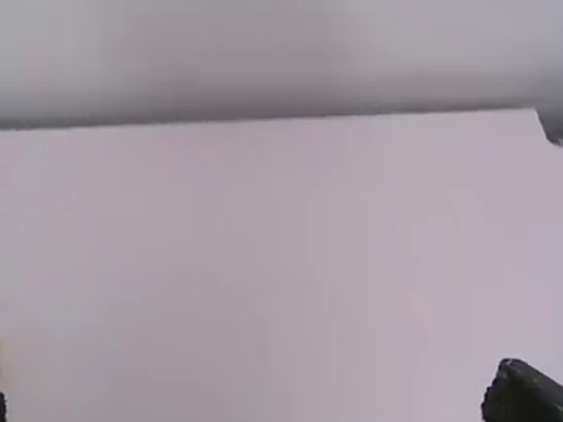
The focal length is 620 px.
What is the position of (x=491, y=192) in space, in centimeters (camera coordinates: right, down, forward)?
(12.5, -1.2, 37.8)

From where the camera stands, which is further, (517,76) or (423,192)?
(517,76)

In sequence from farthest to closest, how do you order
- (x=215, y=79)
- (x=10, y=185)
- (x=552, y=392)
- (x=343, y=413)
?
(x=215, y=79), (x=10, y=185), (x=343, y=413), (x=552, y=392)

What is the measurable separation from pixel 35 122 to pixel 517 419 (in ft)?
1.268

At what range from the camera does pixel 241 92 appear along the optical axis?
40.4 centimetres

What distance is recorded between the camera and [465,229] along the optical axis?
14.39 inches

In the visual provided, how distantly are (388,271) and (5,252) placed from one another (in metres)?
0.215

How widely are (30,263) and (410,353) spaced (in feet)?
0.693

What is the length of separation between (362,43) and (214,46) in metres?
0.091

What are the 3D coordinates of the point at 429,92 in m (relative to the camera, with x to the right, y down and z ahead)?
(0.100, -0.081, 0.421)

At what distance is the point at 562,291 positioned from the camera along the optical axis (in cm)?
35.1

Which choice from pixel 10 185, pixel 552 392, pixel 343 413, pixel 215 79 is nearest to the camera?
pixel 552 392

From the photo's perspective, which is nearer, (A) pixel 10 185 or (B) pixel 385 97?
(A) pixel 10 185

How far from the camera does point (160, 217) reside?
1.173ft

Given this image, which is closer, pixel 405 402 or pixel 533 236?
pixel 405 402

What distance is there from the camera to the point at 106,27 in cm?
34.5

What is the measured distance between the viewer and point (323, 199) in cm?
36.9

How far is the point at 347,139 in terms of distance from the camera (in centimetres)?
39.0

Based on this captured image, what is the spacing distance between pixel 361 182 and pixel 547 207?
0.362ft

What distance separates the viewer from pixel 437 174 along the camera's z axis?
38.2 centimetres

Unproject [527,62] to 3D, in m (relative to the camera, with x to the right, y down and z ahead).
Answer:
(0.159, -0.097, 0.405)

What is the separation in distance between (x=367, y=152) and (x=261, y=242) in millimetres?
91

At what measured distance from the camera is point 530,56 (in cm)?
40.1
